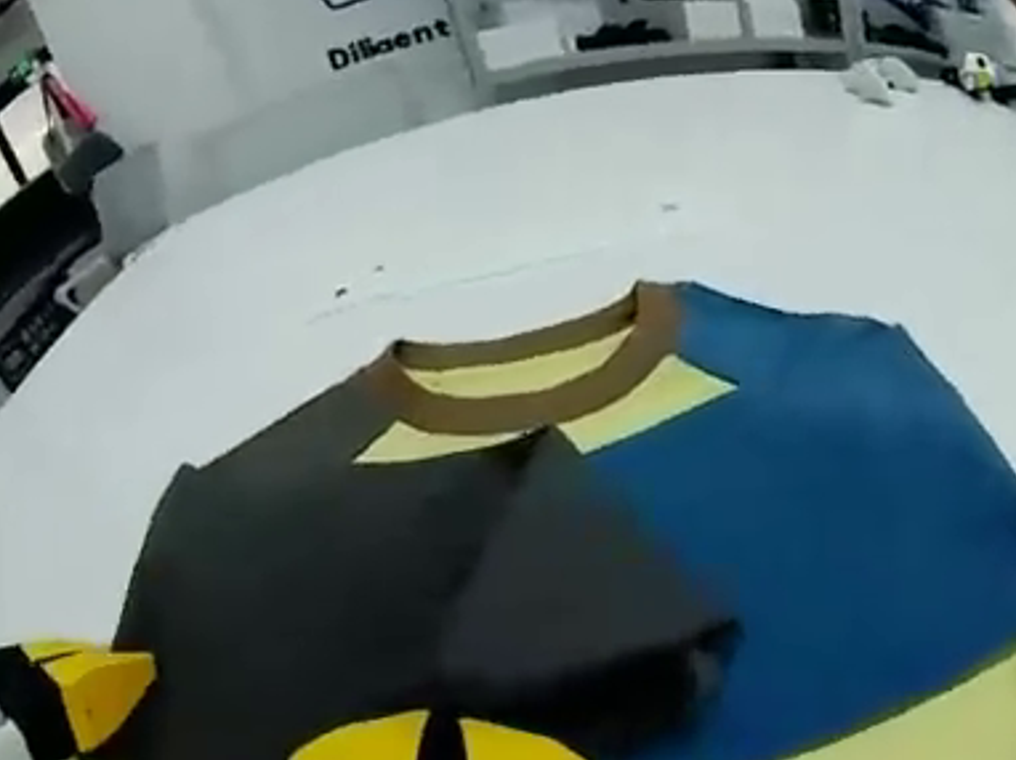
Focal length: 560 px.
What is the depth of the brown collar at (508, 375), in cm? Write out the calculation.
Physical size ≈ 12.5 cm
Opposite edges: (389, 404), (676, 335)
Apparent size = √((676 − 389)² + (404 − 335)²) = 295 px
Distance = focal length × physical size / apparent size = 560 × 12.5 / 295 = 23.7 cm
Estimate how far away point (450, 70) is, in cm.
198.9
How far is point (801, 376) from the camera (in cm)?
17.8
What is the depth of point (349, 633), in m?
0.164
